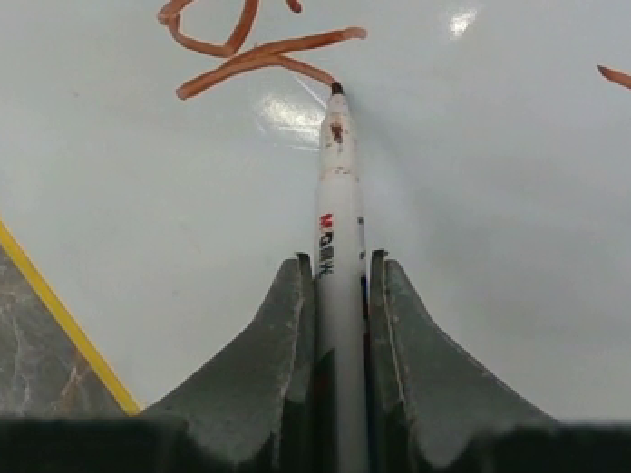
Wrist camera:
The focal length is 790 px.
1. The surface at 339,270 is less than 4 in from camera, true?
no
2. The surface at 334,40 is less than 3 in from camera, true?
no
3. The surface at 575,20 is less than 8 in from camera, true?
yes
